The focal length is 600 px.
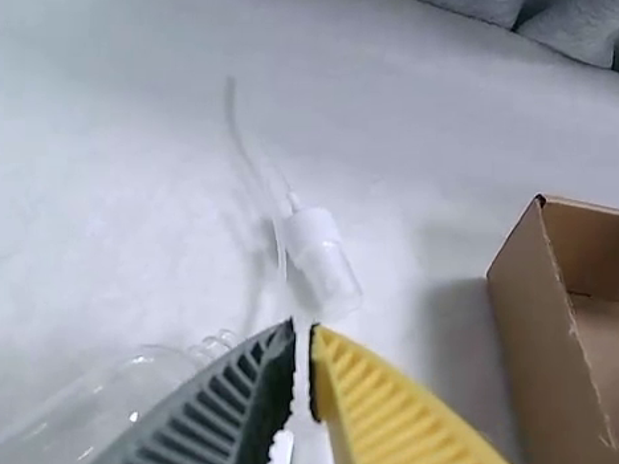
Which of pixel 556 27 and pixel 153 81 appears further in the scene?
pixel 556 27

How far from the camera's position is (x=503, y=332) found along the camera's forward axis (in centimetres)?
25.0

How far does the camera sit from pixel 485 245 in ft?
0.95

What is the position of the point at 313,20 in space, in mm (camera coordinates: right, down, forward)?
(3, -146, 410)

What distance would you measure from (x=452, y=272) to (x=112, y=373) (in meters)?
0.15

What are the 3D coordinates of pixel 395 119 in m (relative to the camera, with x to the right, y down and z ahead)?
(0.051, -0.066, 0.348)

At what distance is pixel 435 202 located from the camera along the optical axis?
0.30 meters

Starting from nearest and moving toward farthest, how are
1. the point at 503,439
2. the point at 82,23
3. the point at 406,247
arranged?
1. the point at 503,439
2. the point at 406,247
3. the point at 82,23

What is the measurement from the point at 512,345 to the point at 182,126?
191mm

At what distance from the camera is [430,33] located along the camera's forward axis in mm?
428

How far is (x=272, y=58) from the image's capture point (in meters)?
0.37

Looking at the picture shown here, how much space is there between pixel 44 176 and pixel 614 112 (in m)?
0.35

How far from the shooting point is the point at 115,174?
10.94 inches

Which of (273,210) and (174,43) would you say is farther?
(174,43)

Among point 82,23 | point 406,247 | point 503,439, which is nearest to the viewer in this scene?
point 503,439

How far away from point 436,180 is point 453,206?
0.063 feet

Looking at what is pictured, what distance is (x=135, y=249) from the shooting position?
0.821 feet

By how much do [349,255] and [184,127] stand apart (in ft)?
0.36

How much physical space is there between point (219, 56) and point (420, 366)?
22.4cm

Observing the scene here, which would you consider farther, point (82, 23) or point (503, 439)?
point (82, 23)

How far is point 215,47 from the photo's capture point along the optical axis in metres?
0.37

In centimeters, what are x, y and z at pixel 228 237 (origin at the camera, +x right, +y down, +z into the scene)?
(-3.5, 0.3, 26.3)

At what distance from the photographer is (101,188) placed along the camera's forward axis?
0.887ft
